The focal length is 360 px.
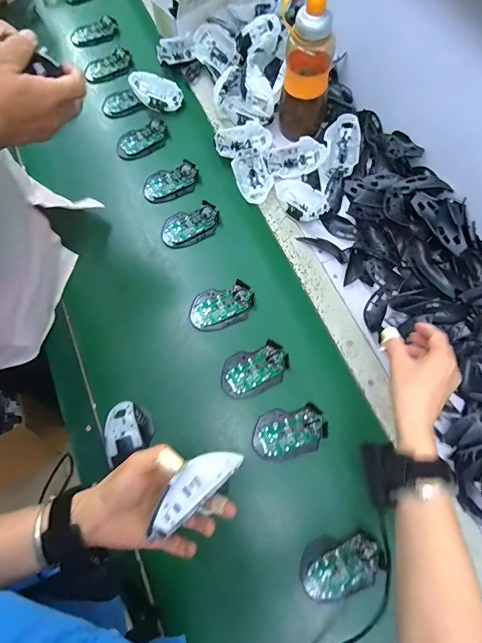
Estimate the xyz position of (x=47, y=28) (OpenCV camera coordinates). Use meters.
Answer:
(-0.496, -0.750, 0.930)

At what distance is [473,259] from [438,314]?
11.1 cm

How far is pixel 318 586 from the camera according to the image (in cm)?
48.6

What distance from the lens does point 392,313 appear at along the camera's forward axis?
0.62m

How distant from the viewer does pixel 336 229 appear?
681 mm

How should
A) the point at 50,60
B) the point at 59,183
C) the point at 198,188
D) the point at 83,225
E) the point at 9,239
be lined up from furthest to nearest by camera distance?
the point at 59,183 → the point at 198,188 → the point at 83,225 → the point at 9,239 → the point at 50,60

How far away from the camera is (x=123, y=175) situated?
75.7 cm

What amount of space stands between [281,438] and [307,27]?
0.65 metres

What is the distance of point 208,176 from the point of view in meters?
0.74

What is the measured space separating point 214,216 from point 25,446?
0.77 m

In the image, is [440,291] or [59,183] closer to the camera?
[440,291]

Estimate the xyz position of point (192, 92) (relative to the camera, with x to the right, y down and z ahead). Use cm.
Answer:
(-10.9, -51.8, 82.0)

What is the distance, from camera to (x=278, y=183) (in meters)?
0.71

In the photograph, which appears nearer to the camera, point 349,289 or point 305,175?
point 349,289

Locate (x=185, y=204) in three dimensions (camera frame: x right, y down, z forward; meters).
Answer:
(-0.111, -0.234, 0.723)

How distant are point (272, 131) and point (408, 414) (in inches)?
24.45

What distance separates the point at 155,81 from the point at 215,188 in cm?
29.2

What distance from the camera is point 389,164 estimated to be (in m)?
0.68

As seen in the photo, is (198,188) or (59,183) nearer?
(198,188)

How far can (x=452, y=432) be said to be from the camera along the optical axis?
0.54 metres

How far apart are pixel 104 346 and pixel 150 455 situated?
1.160ft

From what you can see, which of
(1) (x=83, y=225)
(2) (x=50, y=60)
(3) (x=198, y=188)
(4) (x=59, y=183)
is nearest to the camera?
(2) (x=50, y=60)

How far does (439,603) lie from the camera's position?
29.2cm
